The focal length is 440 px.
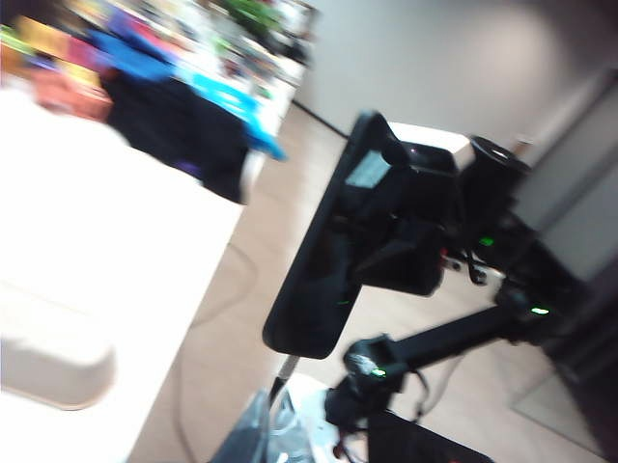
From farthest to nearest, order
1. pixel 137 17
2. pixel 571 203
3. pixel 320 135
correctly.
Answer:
pixel 320 135 > pixel 571 203 > pixel 137 17

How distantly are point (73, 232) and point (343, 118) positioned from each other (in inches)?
148.24

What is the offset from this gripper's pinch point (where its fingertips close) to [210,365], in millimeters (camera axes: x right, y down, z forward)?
(-360, 423, 1432)

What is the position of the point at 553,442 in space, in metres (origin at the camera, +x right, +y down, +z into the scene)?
(1.314, 1.166, 2.443)

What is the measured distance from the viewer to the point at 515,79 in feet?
12.28

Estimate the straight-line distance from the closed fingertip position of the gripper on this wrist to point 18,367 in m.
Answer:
0.43

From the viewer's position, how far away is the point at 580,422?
9.260ft

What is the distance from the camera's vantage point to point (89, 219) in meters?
0.67

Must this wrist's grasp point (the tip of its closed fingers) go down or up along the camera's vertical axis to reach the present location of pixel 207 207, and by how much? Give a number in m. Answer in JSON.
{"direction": "up", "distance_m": 0.088}

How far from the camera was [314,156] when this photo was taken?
3769 mm

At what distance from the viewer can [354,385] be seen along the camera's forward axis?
576 millimetres

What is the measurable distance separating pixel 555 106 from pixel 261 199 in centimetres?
278.7

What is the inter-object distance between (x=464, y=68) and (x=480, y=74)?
14.1 centimetres

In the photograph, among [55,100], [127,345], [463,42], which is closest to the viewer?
[127,345]

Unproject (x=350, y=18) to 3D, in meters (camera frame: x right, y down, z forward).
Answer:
(0.277, -1.812, 3.724)

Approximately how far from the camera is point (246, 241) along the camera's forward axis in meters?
2.23

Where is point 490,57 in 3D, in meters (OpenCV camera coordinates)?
(1.451, -1.476, 3.702)

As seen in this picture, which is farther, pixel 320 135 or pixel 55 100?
pixel 320 135

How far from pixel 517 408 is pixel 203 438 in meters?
1.91

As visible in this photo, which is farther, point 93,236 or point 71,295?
point 93,236

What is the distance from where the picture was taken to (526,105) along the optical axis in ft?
12.54

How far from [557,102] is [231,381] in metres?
3.64

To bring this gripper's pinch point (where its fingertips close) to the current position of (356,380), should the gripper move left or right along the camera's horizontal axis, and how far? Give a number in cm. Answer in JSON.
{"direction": "right", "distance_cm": 6.1}

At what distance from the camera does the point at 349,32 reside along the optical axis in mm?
3780

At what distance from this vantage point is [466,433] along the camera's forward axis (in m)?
2.02

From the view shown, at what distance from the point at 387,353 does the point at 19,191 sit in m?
0.57

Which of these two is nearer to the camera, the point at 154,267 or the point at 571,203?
the point at 154,267
